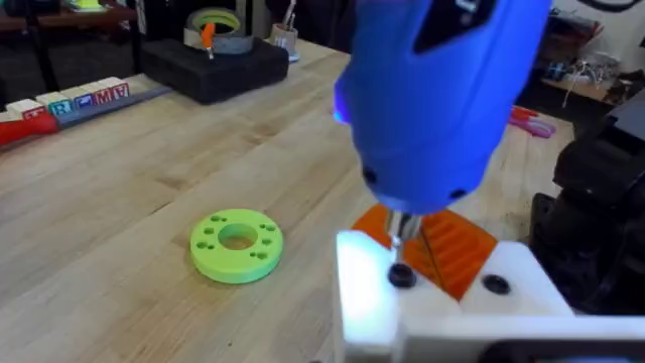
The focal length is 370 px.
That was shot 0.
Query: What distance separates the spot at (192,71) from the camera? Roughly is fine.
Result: Roughly 60 centimetres.
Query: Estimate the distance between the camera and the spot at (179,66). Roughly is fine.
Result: Roughly 61 centimetres.
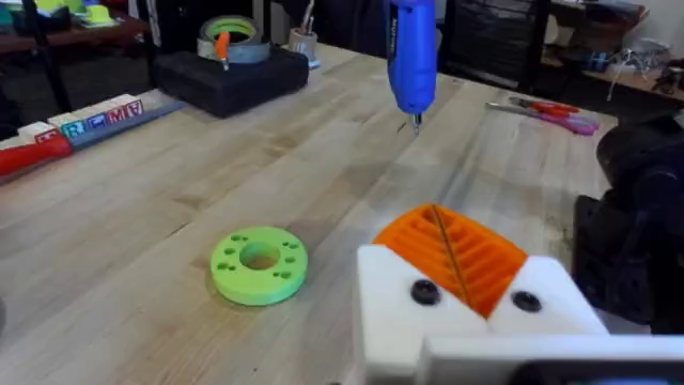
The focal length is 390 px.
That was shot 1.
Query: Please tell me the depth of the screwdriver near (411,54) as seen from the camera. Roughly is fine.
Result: Roughly 33 centimetres.
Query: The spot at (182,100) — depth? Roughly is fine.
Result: Roughly 66 centimetres.
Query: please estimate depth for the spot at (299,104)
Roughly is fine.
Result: Roughly 71 centimetres.
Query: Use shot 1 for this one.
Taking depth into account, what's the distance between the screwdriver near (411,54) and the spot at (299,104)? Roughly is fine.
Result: Roughly 40 centimetres.
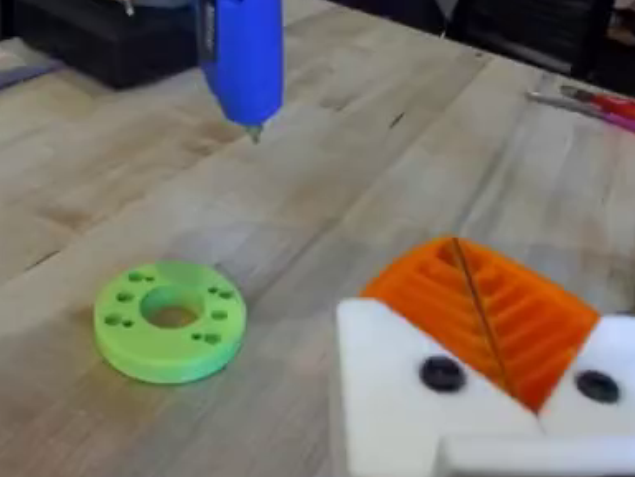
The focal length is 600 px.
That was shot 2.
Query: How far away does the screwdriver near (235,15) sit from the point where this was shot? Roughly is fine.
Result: Roughly 29 centimetres.
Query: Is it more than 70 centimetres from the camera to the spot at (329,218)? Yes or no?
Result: No.
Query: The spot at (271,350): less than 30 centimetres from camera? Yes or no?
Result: No.
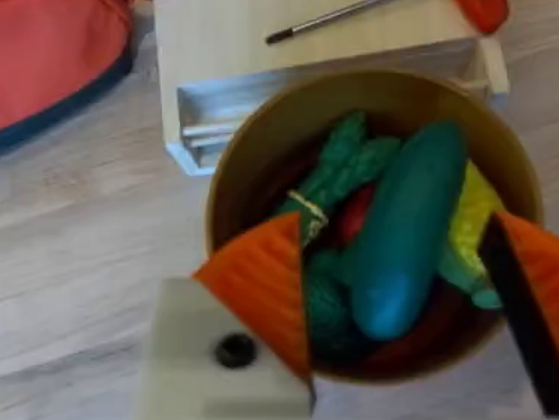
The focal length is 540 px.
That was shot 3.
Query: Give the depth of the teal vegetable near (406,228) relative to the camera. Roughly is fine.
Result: Roughly 24 centimetres.
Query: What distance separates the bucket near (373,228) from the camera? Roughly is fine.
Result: Roughly 25 centimetres.
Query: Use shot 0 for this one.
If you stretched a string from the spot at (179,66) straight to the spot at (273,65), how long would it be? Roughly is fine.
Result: Roughly 18 centimetres.
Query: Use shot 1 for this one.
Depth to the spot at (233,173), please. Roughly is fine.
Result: Roughly 51 centimetres.
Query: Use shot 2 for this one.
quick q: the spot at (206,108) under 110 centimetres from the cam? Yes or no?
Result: Yes.
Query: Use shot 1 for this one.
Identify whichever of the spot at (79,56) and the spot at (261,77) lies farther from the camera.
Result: The spot at (79,56).
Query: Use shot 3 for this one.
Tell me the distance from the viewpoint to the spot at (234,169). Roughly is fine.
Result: Roughly 27 centimetres.
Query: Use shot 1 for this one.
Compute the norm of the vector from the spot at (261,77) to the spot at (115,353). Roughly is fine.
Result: Roughly 48 centimetres.
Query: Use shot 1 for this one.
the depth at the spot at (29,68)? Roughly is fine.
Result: Roughly 287 centimetres.
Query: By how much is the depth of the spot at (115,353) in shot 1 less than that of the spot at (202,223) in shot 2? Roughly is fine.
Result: 17 centimetres.
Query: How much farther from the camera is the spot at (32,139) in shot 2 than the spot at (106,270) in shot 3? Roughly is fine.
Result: 17 centimetres.
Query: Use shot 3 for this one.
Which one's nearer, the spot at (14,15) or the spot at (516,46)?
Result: The spot at (14,15).
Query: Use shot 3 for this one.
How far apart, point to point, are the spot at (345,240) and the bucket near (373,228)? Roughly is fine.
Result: Roughly 3 centimetres.
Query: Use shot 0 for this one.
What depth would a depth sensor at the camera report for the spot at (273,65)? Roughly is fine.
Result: Roughly 72 centimetres.
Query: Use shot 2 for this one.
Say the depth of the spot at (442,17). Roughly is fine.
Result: Roughly 206 centimetres.
